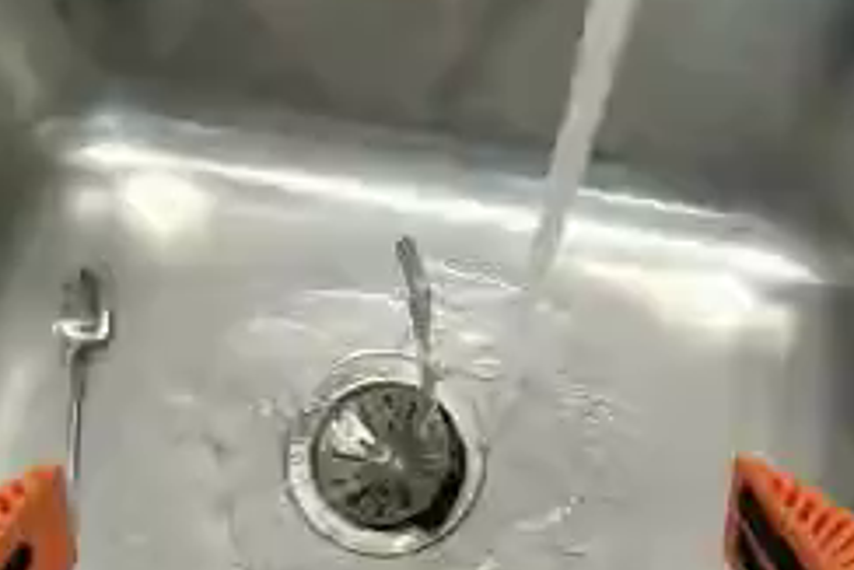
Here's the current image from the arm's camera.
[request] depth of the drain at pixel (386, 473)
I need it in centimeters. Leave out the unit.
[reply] 46
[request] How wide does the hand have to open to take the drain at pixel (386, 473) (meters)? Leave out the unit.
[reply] 0.11
